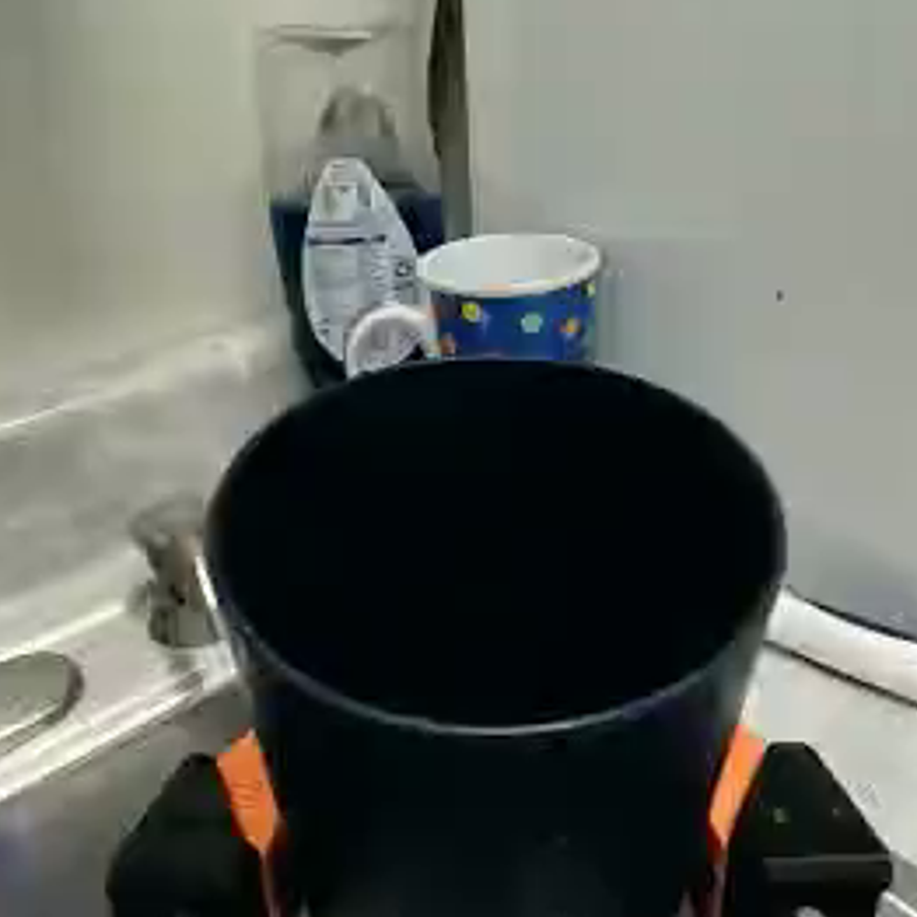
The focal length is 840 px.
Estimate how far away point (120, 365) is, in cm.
43.9
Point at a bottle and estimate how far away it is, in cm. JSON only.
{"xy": [358, 204], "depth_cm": 40.8}
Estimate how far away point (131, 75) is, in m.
0.391
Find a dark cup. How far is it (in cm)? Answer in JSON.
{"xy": [498, 572], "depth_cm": 14.8}
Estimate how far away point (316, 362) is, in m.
0.466
